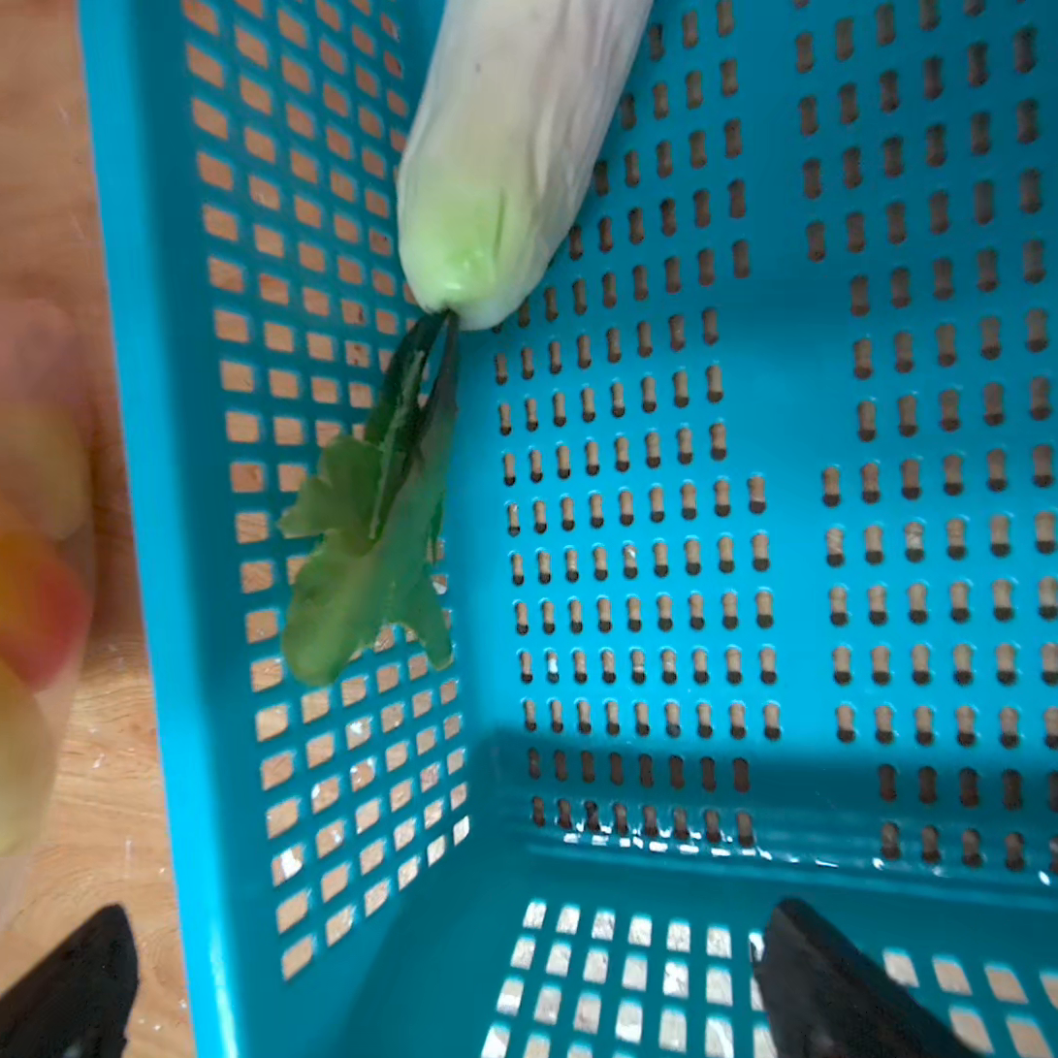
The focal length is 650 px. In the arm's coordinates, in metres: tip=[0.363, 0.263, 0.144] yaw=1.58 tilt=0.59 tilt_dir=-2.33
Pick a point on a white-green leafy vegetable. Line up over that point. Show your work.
White-green leafy vegetable: at (529, 66)
Spot straight below the gripper: (613, 705)
Gap right in the picture ≈ -0.013 m
Gap up in the picture ≈ 0.155 m
Picture right, in the arm's axes = (cos(yaw), sin(yaw)) = (cos(1.58), sin(1.58)) = (-0.009, 1.000)
Picture up, in the arm's axes = (-sin(yaw), cos(yaw)) = (-1.000, -0.009)
Move = gap right * picture right + gap up * picture up = -0.013 * (-0.009, 1.000) + 0.155 * (-1.000, -0.009) = (-0.155, -0.014) m
New position = tip + move = (0.363, 0.263) + (-0.155, -0.014) = (0.208, 0.249) m
Distance to move = sqrt((-0.155)^2 + (-0.014)^2) = 0.156 m
Lined up before moving (within 0.02 m)? 0.156 >= 0.02, so no
